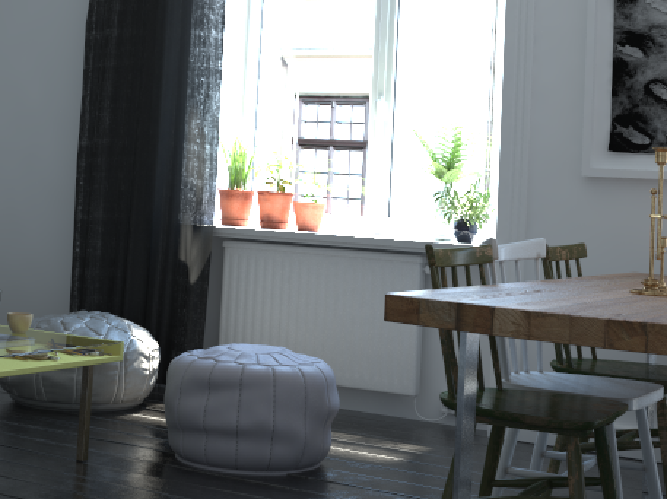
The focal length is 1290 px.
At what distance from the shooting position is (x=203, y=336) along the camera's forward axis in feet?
19.5

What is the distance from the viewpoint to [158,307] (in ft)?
19.7

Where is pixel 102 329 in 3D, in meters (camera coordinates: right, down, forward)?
(-0.96, 0.33, 5.36)

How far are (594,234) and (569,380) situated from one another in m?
1.46

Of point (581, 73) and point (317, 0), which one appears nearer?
point (581, 73)

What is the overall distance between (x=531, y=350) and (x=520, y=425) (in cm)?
213

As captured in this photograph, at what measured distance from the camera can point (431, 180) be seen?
6064 millimetres

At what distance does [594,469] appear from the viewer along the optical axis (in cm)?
491

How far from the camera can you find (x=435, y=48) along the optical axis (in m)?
6.04

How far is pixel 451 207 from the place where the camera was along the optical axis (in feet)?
18.3

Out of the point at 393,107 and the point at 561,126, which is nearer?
the point at 561,126

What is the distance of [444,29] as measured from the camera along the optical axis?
602cm

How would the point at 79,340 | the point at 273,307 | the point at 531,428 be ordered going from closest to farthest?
the point at 531,428
the point at 273,307
the point at 79,340

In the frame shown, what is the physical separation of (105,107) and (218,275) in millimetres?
970

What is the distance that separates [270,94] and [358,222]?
32.1 inches

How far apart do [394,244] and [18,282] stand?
214 centimetres

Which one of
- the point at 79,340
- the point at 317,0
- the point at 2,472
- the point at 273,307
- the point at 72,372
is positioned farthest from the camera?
the point at 79,340

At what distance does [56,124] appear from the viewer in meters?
6.47

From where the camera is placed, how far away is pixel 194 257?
231 inches

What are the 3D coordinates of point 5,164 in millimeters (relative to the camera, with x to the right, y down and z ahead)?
(-1713, -441, 6623)

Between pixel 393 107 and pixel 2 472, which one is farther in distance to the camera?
pixel 393 107

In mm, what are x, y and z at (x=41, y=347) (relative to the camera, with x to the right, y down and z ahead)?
(-2034, 681, 9006)

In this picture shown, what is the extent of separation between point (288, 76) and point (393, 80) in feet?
1.91
